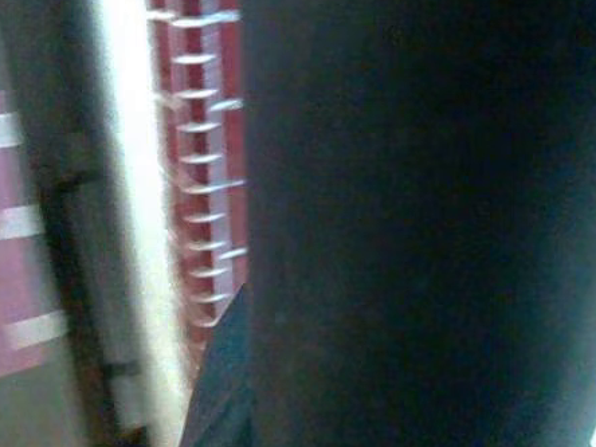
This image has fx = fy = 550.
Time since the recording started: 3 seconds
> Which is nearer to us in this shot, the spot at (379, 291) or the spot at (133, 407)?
spot at (379, 291)
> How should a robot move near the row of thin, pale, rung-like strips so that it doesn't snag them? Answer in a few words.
Slowly, keeping clear of them
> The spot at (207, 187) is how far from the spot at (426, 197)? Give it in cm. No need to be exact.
27
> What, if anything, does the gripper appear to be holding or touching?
It can't be told for sure, because a large dark shape blocks much of the view.
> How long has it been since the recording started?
It has been 3 seconds since the recording started.
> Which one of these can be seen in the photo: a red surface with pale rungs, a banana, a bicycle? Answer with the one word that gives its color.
Red
